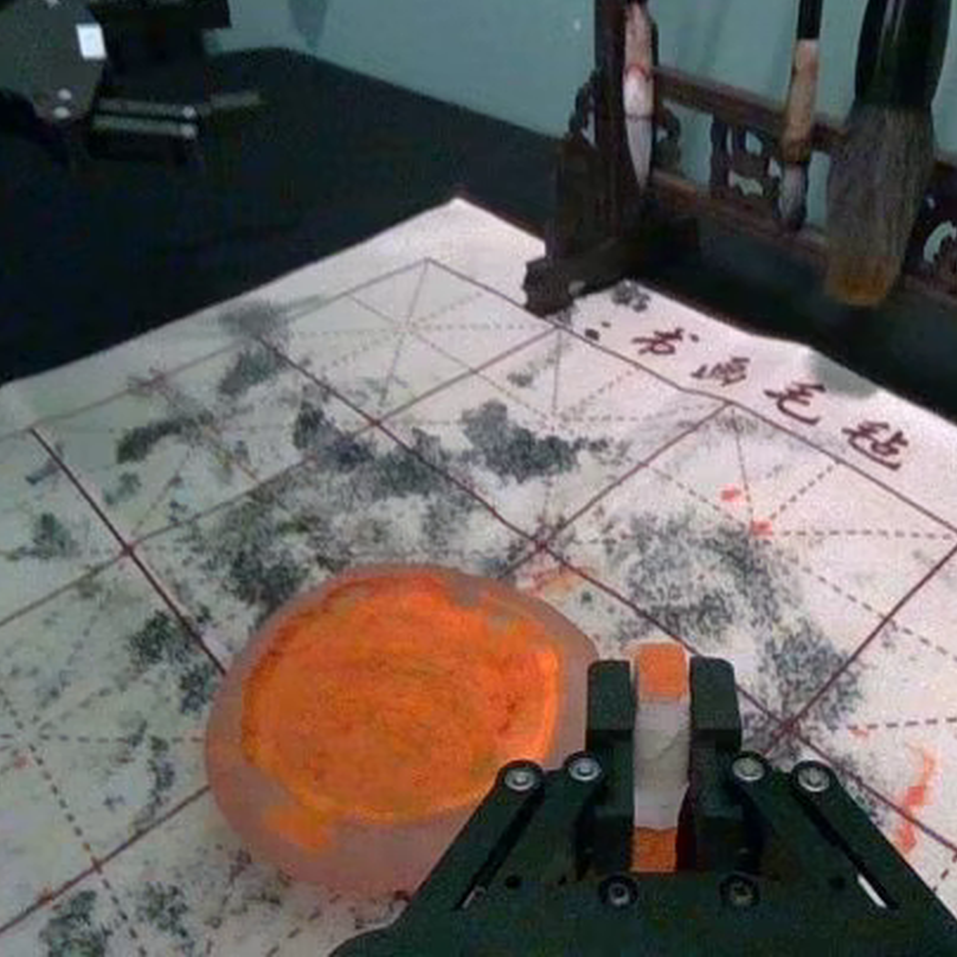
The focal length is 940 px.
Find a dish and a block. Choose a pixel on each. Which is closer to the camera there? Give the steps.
Dish: at (555, 640), depth ≈ 24.6 cm
Block: at (659, 754), depth ≈ 15.7 cm
Compare the depths: 15.7 < 24.6
Closer to the camera: block
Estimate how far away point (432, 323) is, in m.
0.430
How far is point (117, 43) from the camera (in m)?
0.380
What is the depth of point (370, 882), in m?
0.199
